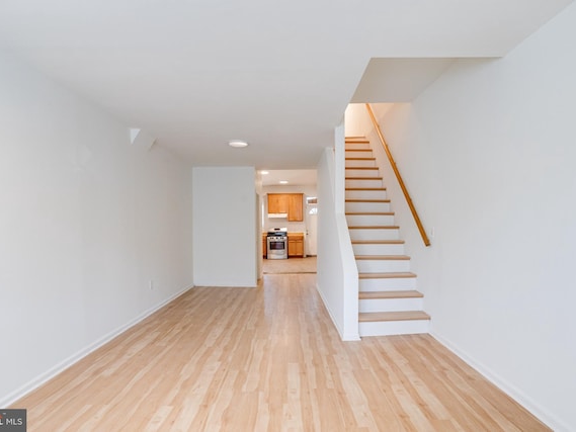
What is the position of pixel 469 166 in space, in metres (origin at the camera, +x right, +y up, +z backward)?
(1.44, 0.39, -2.47)

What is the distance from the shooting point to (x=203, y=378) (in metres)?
2.22

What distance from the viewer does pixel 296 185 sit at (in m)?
10.1

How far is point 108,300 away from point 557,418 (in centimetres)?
338

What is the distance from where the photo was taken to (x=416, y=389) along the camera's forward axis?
2.11 meters

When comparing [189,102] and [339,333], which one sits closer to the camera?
[189,102]

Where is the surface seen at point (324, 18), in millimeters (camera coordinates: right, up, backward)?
(182, 995, -1546)

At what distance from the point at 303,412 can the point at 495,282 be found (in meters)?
1.58

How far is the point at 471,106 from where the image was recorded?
2.44 metres

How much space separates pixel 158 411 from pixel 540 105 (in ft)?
9.49

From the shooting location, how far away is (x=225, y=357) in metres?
2.58

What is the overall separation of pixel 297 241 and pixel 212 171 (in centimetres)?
501

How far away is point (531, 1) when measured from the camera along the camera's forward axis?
153 cm

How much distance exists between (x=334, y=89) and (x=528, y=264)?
1.75 meters

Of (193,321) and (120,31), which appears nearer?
(120,31)

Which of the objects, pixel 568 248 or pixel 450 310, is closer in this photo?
pixel 568 248

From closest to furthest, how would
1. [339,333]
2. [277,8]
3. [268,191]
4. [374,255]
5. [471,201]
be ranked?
[277,8] < [471,201] < [339,333] < [374,255] < [268,191]

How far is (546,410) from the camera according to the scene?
1.76 m

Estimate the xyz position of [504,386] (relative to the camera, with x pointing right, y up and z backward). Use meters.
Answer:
(1.43, -1.13, -2.06)

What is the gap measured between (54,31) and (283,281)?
5.03m

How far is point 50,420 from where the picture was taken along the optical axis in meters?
1.72

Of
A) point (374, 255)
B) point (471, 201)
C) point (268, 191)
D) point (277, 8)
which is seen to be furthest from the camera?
point (268, 191)

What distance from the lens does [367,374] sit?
2307 millimetres
